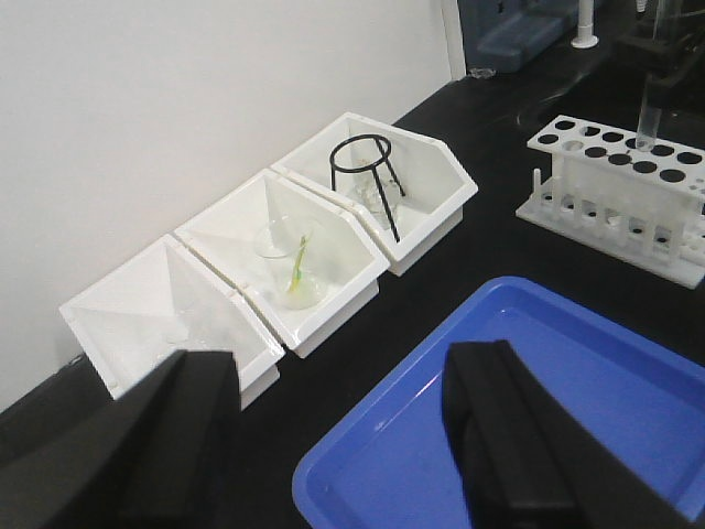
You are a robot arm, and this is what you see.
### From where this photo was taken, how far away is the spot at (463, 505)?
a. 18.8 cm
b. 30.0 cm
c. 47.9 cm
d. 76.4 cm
c.

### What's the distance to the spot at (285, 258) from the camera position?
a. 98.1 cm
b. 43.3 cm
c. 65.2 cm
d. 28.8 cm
c.

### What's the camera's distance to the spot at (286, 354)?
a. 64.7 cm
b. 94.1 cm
a.

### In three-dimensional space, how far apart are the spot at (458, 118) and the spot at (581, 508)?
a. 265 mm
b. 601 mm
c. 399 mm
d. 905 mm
d.

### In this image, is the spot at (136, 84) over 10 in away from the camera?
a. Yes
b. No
a.

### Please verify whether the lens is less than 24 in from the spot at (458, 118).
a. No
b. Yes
a.

